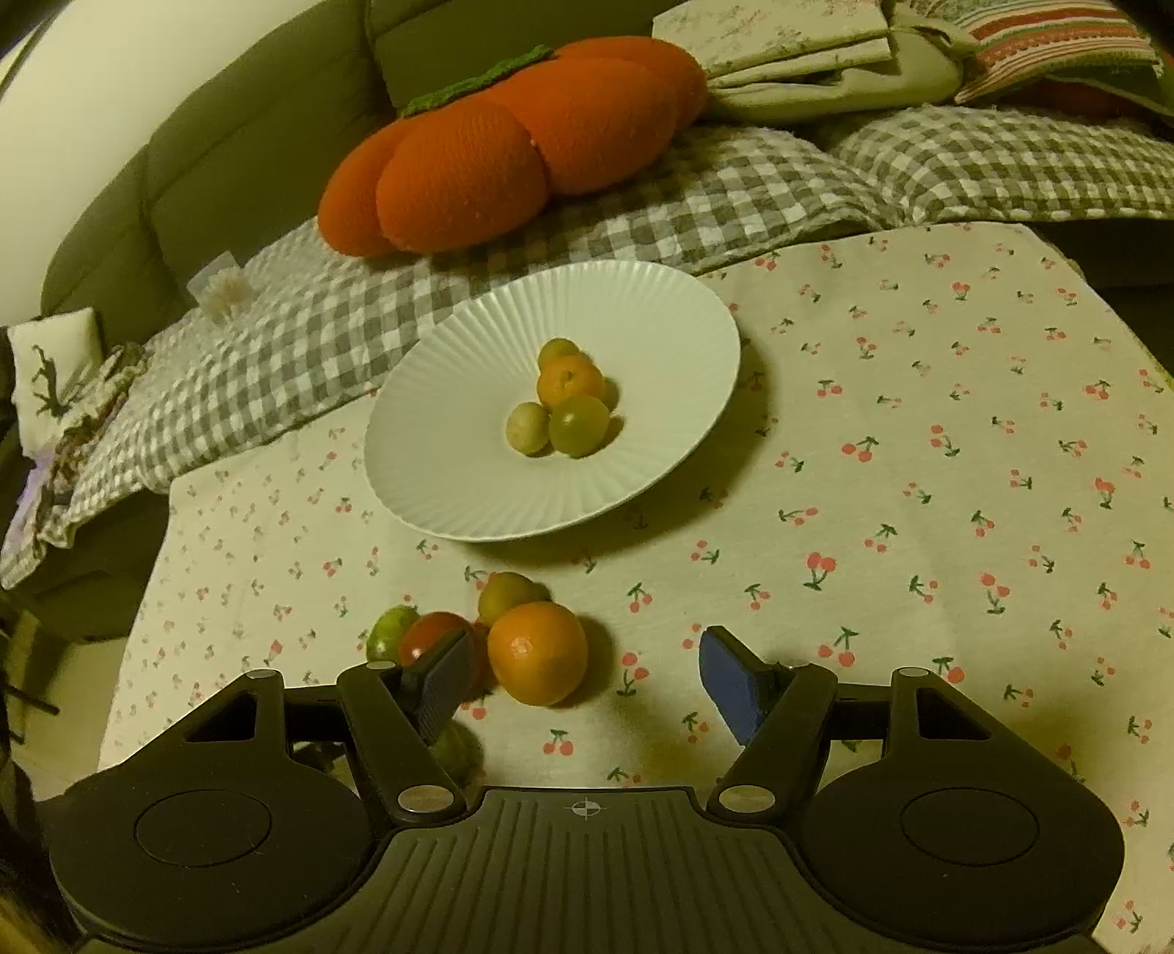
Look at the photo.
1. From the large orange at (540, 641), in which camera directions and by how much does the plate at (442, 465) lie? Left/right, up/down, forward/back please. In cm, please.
6.3cm left; 7.3cm up; 9.3cm forward
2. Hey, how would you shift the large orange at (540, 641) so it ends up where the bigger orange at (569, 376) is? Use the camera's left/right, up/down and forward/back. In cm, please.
0.7cm right; 12.0cm up; 8.5cm forward
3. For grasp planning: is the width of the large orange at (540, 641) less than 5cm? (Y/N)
Y
